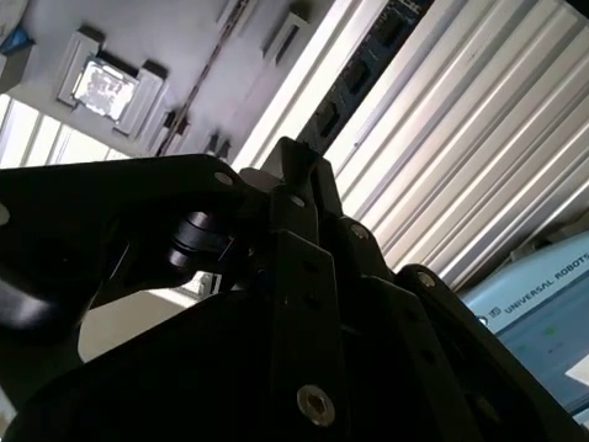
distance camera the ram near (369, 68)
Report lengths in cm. 14.5 centimeters
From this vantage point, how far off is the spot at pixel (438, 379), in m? 0.079 meters
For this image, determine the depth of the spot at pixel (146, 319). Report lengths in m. 0.468 meters
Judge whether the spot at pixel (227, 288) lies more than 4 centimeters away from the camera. Yes
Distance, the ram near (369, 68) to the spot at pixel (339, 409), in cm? 10.7 centimeters
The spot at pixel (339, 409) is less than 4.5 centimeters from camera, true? No
